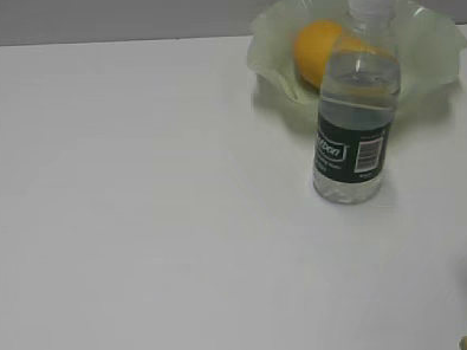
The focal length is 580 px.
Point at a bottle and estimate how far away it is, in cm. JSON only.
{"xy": [357, 111], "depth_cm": 43.0}
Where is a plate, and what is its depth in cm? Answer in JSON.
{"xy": [441, 47], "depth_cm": 57.9}
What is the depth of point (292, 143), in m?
0.551
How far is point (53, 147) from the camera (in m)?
0.558
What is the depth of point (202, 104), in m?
0.597
